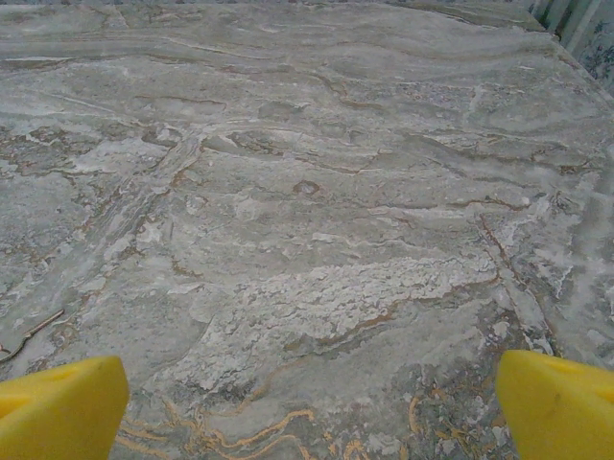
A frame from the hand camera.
Q: At what distance from the camera does the surface at x=431, y=248 appear?
A: 18.9 centimetres
Q: Estimate depth: the surface at x=102, y=40.
A: 32.3 centimetres
Q: Let me know the depth of the surface at x=279, y=440.
A: 13.5 centimetres
Q: Looking at this photo, what's the depth of the surface at x=206, y=56?
A: 30.9 centimetres
